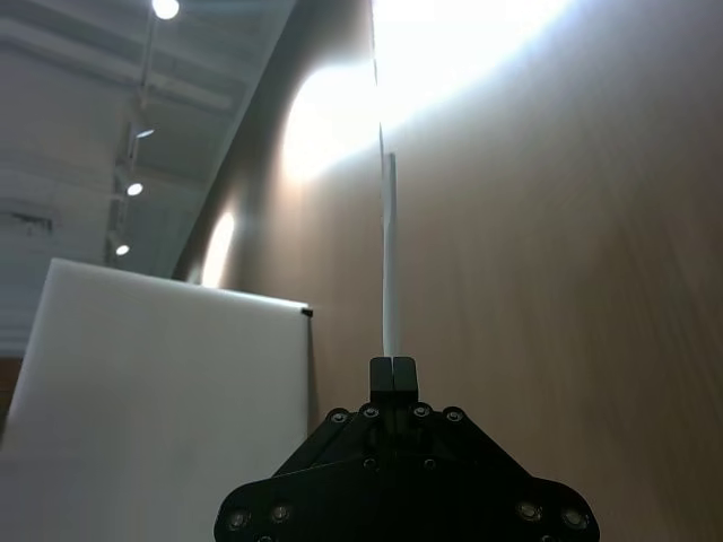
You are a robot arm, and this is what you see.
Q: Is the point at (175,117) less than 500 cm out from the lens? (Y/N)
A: Y.
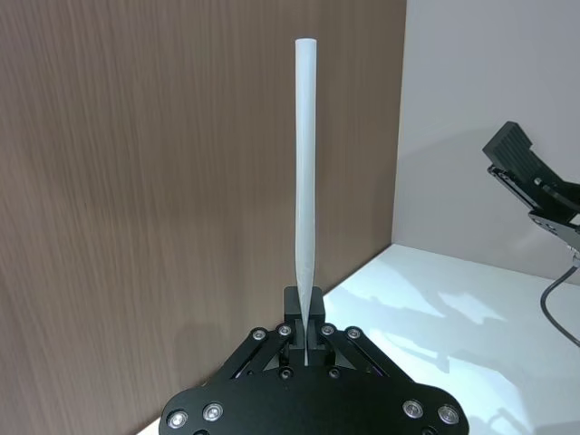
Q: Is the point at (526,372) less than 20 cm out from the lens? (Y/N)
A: N.
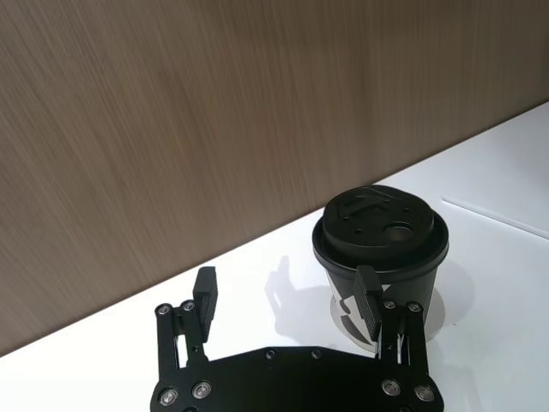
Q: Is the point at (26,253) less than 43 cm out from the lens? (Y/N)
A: Y.
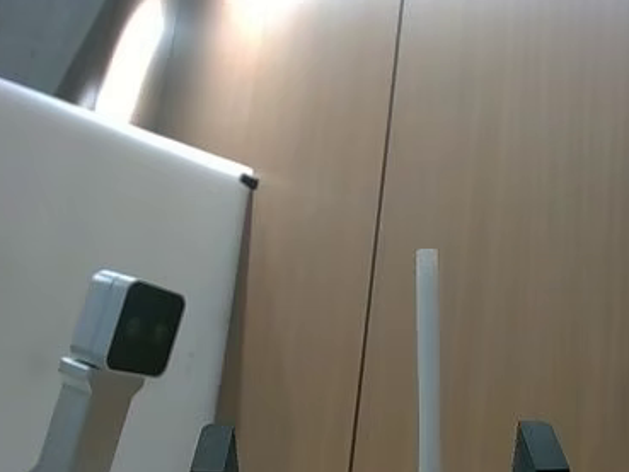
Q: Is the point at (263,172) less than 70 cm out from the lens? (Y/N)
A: N.
